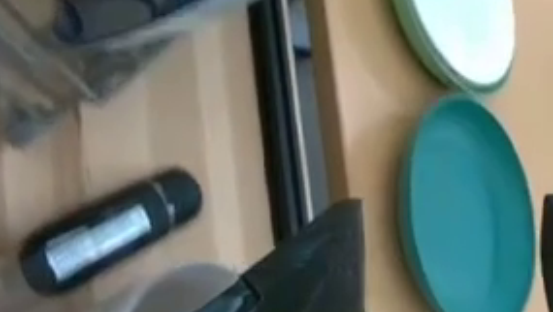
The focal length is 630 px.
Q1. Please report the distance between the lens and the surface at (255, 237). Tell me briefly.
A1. Looks like 46.9 centimetres.

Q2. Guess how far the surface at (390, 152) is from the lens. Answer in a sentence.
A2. Its depth is about 60.4 centimetres.

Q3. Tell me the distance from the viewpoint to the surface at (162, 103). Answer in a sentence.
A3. Its depth is about 43.6 centimetres.

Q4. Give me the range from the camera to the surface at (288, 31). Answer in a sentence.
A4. It's 51.0 centimetres away.

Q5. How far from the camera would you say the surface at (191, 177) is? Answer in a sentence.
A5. I'd say 40.6 centimetres.

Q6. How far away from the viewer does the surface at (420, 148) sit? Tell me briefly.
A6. 61.1 centimetres, roughly.

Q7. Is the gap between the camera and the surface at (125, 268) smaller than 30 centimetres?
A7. no

